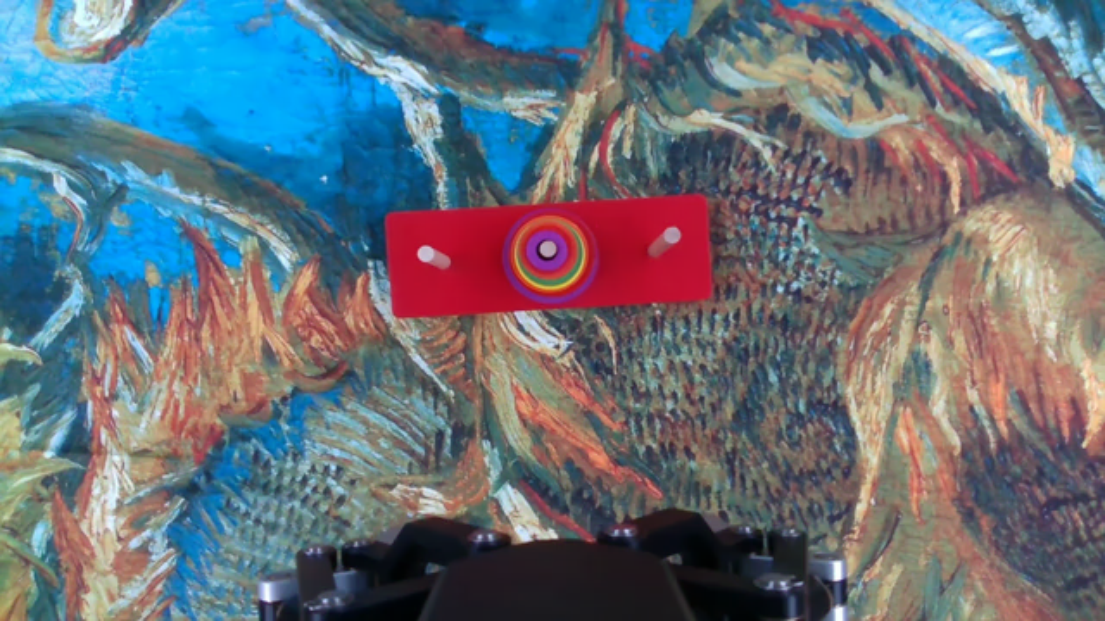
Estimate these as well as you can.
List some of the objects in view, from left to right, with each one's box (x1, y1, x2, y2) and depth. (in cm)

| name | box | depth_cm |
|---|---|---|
| red peg board | [385, 195, 711, 317] | 42.7 |
| colorful ring stack | [504, 210, 599, 304] | 37.3 |

